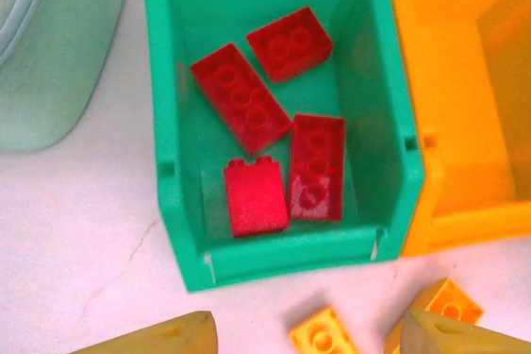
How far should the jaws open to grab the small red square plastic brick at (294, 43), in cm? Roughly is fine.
About 5 centimetres.
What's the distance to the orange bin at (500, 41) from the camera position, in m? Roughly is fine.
It's 0.26 metres away.
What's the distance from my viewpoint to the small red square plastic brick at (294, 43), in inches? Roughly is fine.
Depth: 9 inches.
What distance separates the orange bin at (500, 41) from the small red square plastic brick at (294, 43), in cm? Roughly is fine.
The distance is about 15 centimetres.
